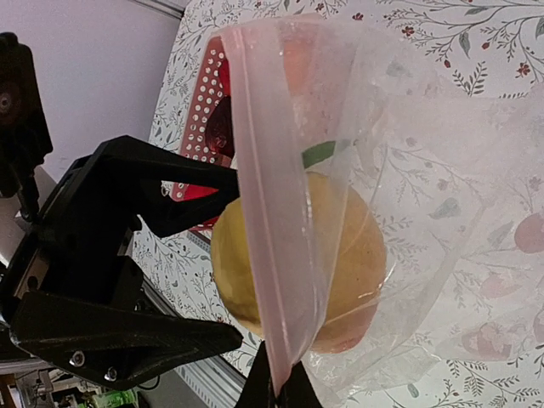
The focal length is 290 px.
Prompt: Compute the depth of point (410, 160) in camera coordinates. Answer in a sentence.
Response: That's 275 mm.

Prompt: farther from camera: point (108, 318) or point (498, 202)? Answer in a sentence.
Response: My answer is point (498, 202).

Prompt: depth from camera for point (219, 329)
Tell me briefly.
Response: Close to 86 mm.

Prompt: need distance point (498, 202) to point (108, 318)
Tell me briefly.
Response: Close to 301 mm.

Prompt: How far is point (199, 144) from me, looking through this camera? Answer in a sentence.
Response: Point (199, 144) sits about 424 mm away.

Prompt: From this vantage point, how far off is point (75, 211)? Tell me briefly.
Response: Close to 111 mm.

